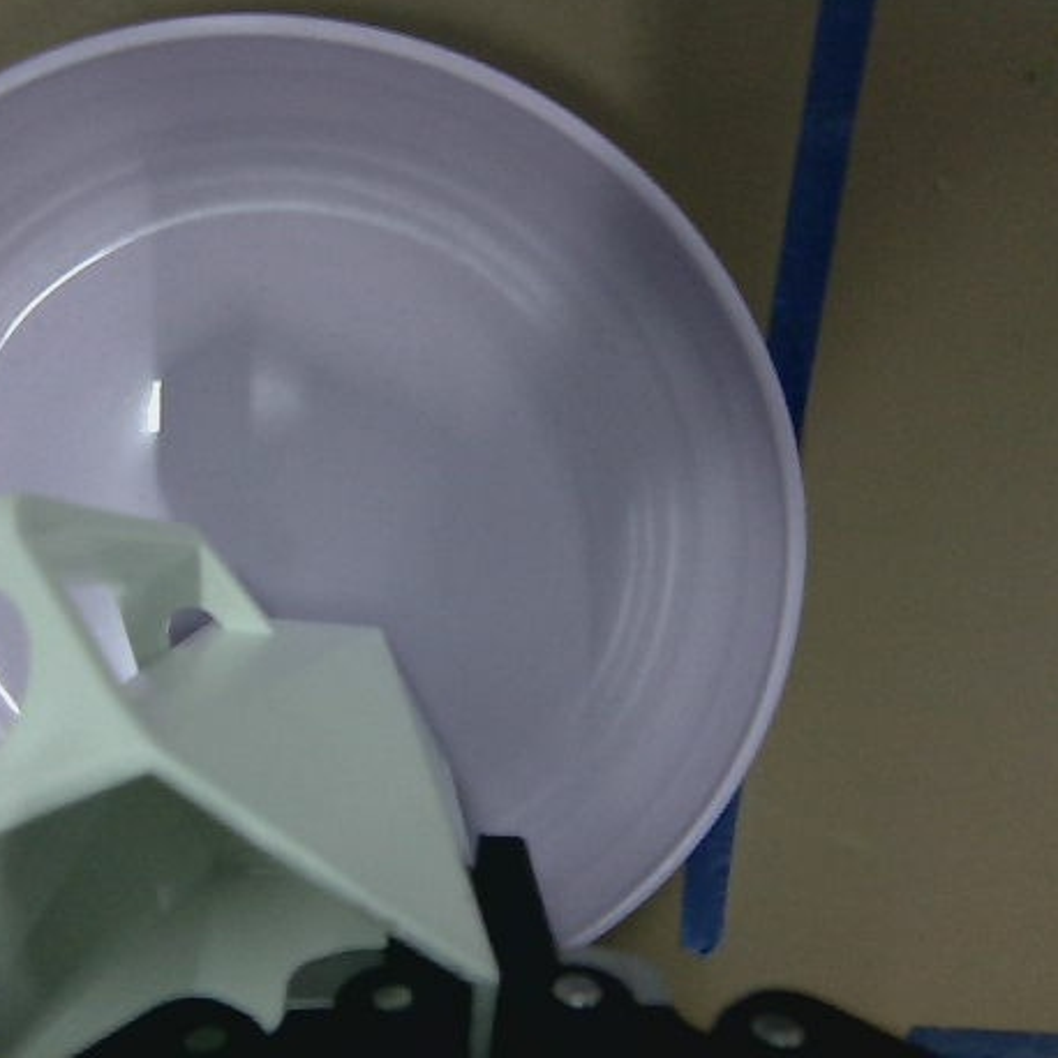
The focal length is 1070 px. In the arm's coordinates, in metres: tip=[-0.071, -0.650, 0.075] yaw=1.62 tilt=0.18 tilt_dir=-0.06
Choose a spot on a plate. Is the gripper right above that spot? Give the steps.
Plate: pixel (294, 285)
Going straight down, the gripper lands at: (448, 683)
Error right in the image: about -0.030 m
Error up in the image: about 0.085 m
Image right, in the arm's axes = (cos(yaw), sin(yaw)) = (cos(1.62), sin(1.62)) = (-0.049, 0.999)
Image up, in the arm's axes = (-sin(yaw), cos(yaw)) = (-0.999, -0.049)
Move = error right * image right + error up * image up = -0.030 * (-0.049, 0.999) + 0.085 * (-0.999, -0.049) = (-0.083, -0.034) m
New position = tip + move = (-0.071, -0.650) + (-0.083, -0.034) = (-0.154, -0.684) m
Length of the move = sqrt((-0.083)^2 + (-0.034)^2) = 0.090 m
Lined up (within 0.02 m)? 0.090 >= 0.02, so no
